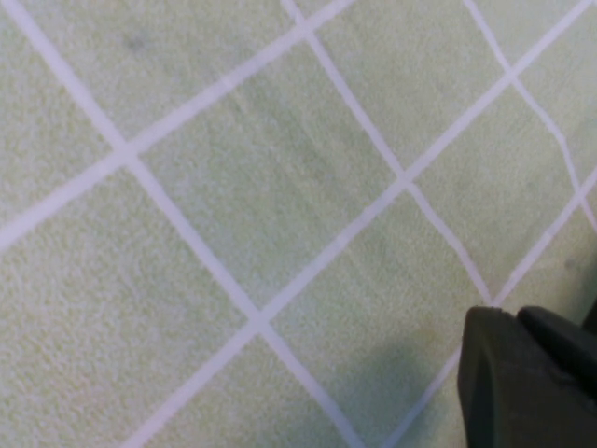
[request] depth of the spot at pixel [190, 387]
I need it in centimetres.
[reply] 10.1 cm
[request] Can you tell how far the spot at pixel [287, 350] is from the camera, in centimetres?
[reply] 10.9 cm
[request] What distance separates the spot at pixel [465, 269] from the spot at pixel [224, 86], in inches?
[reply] 2.7 in
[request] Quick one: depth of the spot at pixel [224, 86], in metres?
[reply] 0.110 m
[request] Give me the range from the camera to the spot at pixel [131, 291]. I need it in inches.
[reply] 3.9 in
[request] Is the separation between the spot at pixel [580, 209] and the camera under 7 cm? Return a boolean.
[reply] False
